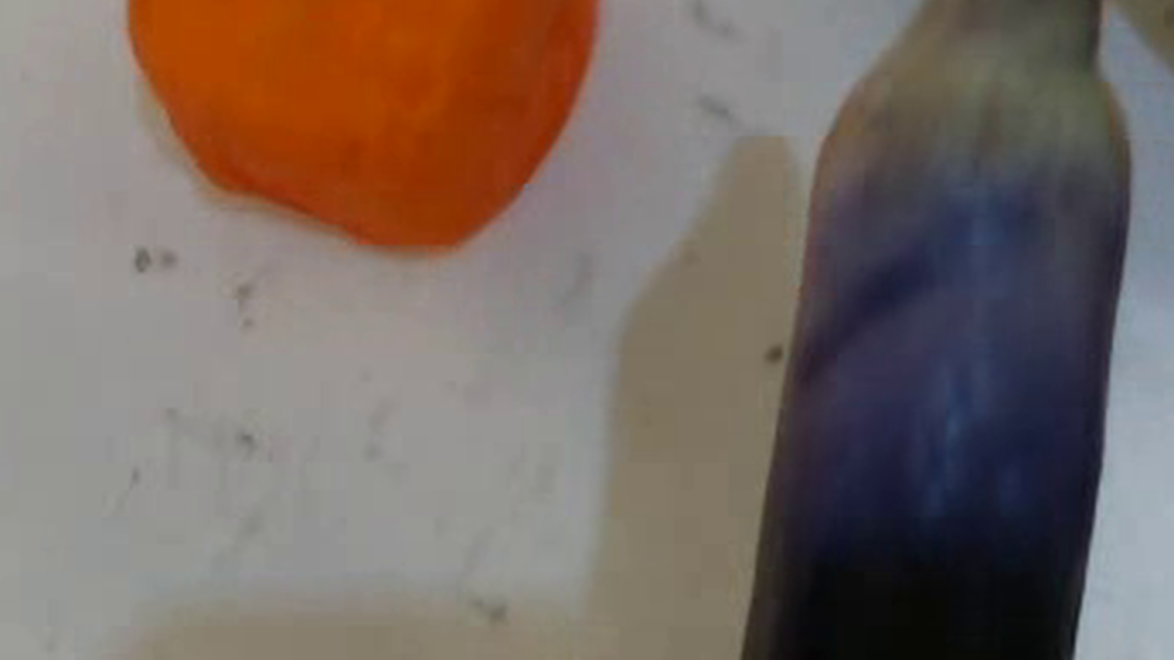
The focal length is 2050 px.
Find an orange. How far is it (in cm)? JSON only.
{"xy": [365, 15], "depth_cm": 26.3}
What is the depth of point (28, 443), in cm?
31.9
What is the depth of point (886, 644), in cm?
15.9
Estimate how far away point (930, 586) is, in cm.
15.8
